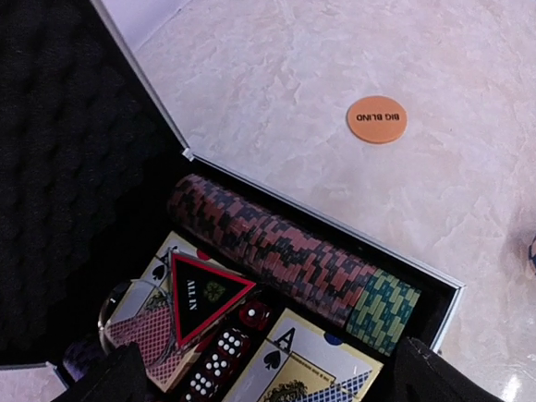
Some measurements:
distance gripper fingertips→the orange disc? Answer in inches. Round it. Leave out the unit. 8
